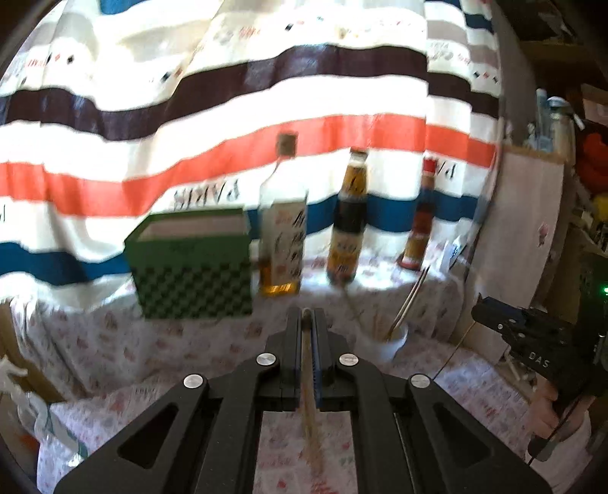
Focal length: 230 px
Question: From the camera's viewpoint, is the green checkered box at (189, 274) closer in than the white cup at (384, 345)?
Answer: Yes.

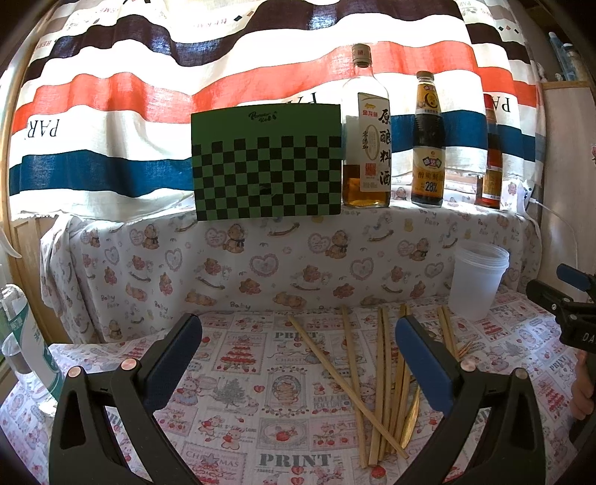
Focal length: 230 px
Question: From the camera's viewpoint, is the green checkered box at (266, 164) closer in than the oyster sauce bottle at (428, 149)?
Answer: Yes.

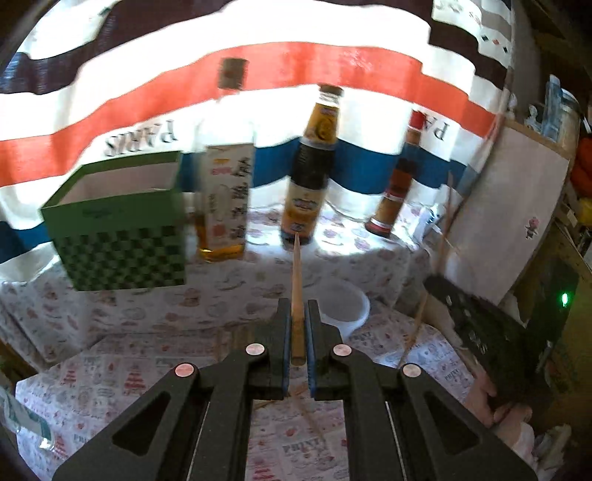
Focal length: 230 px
Question: From the camera's viewpoint, is the green checkered box at (118, 229) closer in than the red-capped bottle at (400, 185)?
Answer: Yes.

